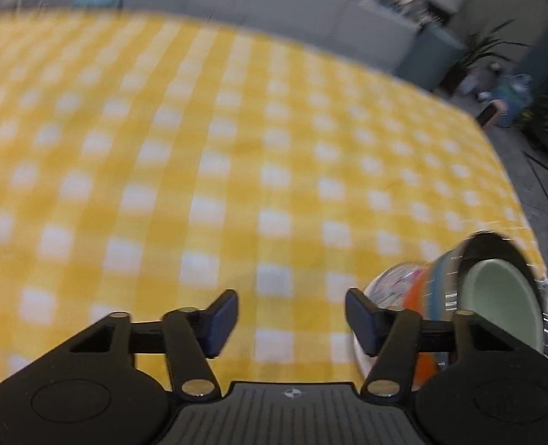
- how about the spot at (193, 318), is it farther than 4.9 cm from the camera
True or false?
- True
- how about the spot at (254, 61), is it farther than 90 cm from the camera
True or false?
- False
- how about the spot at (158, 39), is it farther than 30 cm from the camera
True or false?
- True
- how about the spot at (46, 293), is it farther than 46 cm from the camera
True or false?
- False
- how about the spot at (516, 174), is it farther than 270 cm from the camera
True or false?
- False
